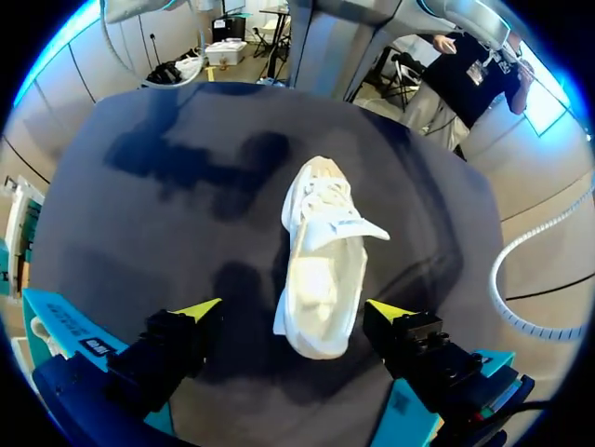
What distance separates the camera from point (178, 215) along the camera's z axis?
28.7 cm

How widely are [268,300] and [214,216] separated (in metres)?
0.156

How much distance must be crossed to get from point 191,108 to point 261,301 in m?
0.447

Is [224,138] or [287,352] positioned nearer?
[287,352]

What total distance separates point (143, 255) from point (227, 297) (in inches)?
6.49

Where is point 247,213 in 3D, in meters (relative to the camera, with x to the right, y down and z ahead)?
(-0.076, -0.023, 0.308)

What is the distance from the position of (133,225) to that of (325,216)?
0.330 meters

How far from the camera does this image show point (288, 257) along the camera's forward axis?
0.298 meters

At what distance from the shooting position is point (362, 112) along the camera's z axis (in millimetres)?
436

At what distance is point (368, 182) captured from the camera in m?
0.365

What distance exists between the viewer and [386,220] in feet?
1.138

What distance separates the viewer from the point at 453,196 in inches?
16.37

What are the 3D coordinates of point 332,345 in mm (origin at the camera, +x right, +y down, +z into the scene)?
(36, 115, 165)

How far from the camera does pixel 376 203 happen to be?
0.354 m

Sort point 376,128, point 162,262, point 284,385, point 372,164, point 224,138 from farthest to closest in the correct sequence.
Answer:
1. point 376,128
2. point 372,164
3. point 224,138
4. point 162,262
5. point 284,385

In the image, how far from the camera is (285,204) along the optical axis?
303 mm

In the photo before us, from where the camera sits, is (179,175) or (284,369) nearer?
(284,369)

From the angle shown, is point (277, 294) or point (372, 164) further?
point (372, 164)

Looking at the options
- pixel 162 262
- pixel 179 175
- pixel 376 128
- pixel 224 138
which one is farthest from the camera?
pixel 376 128

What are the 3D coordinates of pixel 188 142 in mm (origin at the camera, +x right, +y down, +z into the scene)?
(-218, -175, 329)

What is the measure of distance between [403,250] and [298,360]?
27.0 centimetres

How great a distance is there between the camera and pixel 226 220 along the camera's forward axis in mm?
299

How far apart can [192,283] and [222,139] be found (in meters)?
0.272
